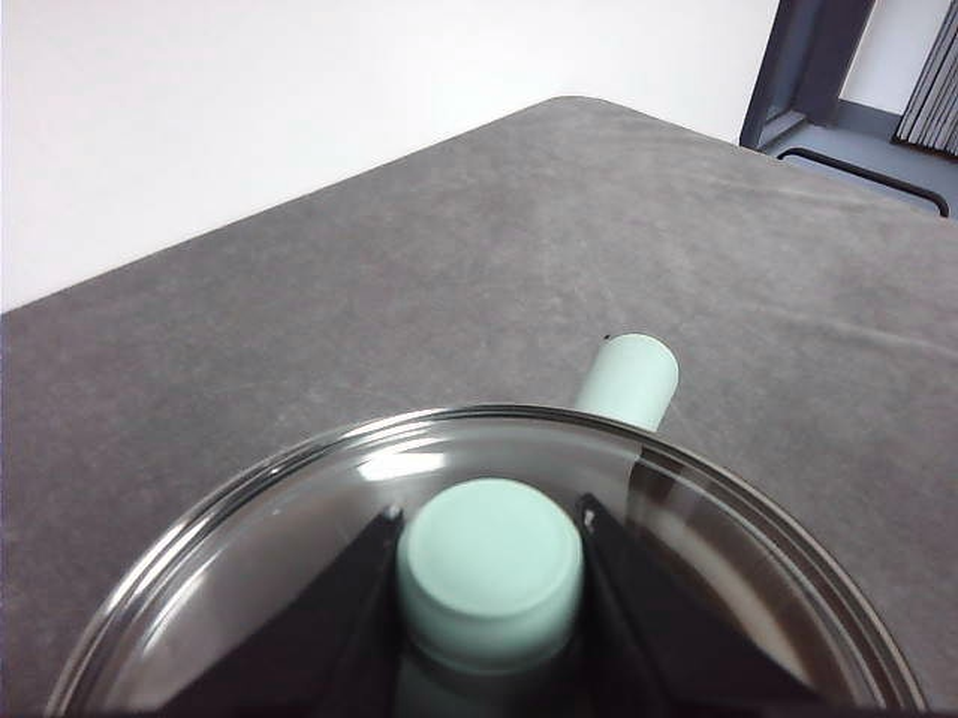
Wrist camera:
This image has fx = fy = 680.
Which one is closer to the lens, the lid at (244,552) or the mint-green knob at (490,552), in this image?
The mint-green knob is the nearer one.
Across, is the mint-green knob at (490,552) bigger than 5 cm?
no
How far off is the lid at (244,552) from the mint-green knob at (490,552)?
~7.7 cm
